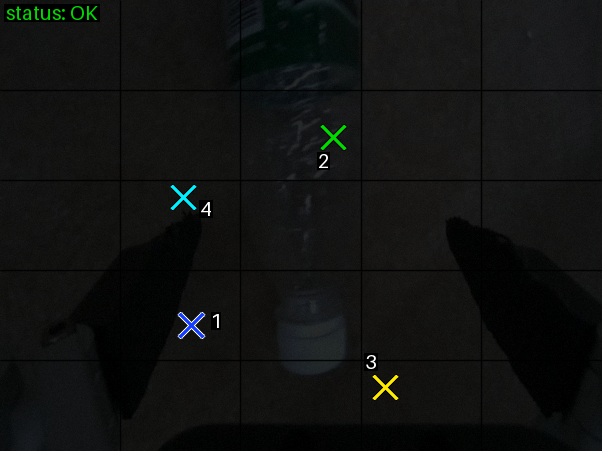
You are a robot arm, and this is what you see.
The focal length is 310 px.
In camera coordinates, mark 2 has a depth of 12.1 cm.
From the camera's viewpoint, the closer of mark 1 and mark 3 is mark 1.
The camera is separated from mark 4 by 14.0 cm.
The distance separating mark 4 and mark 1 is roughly 4.5 cm.
